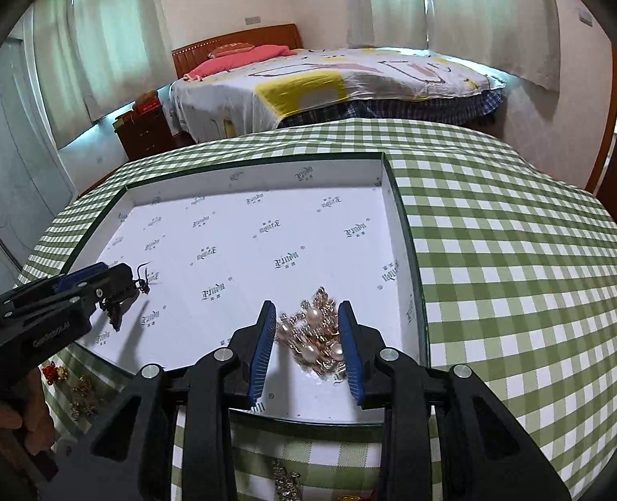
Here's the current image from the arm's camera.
Query: Measure point (358, 73) to point (213, 289), straight line. (Unit: cm)
Result: 60.5 centimeters
Query: Quick one: depth of point (213, 289) in cm?
Result: 17.2 centimeters
Query: Please tell me the depth of point (396, 102) as seen from the camera. (Unit: cm)
Result: 58.6 centimeters
Query: what is distance between point (384, 106) and point (289, 252)
(Unit: cm)
Result: 60.5 centimeters
Query: What's the camera depth reading for point (318, 327) in cm?
Result: 13.1 centimeters
Query: is point (358, 73) nearer to camera compared to point (289, 252)
Return a boolean.
Result: False
Query: Has point (384, 106) got more than 20 centimeters of space between it and the camera? Return a boolean.
Result: True
Query: Work out how far point (157, 88) is from the camera's viewpoint. (Unit: cm)
Result: 155.1 centimeters
